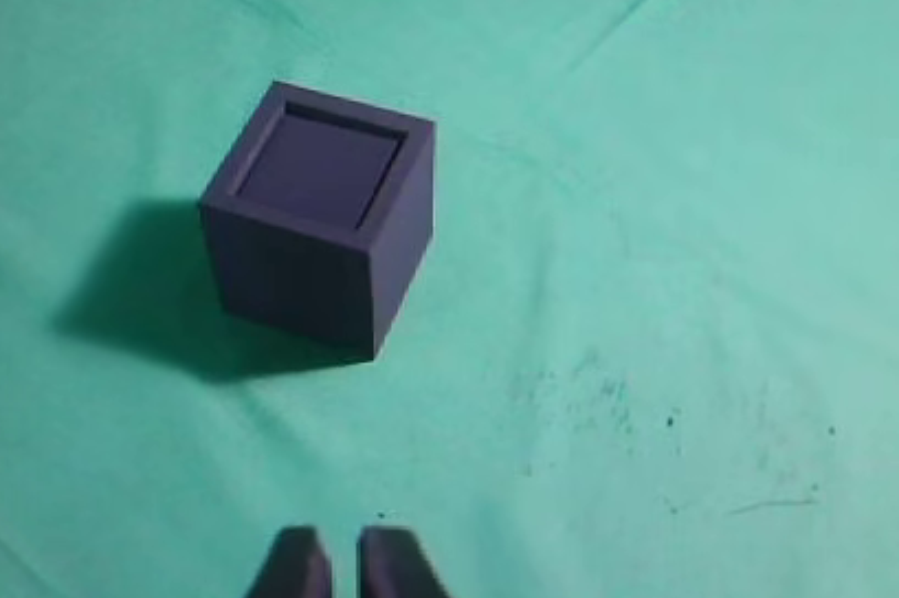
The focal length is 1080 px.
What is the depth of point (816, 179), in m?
0.559
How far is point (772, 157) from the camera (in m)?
0.570
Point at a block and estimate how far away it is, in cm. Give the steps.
Position in the image: (319, 170)
Opposite edges: (280, 325), (354, 102)
Size in the image = √((354 − 280)² + (325 − 102)²) = 235 px
Real size ≈ 10.9 cm
Depth = focal length × real size ÷ size in the image = 1080 × 10.9 ÷ 235 = 50.1 cm
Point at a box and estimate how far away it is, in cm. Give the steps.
Position in the image: (297, 275)
Opposite edges: (277, 327), (358, 102)
Size in the image = √((358 − 277)² + (327 − 102)²) = 239 px
Real size ≈ 11.2 cm
Depth = focal length × real size ÷ size in the image = 1080 × 11.2 ÷ 239 = 50.6 cm
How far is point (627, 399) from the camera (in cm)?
48.7
